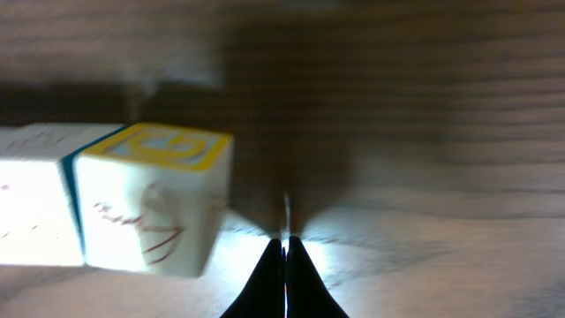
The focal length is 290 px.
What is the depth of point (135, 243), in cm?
6.9
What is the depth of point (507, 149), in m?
0.089
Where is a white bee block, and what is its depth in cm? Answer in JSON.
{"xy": [154, 172], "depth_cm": 6.5}
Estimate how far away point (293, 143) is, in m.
0.090
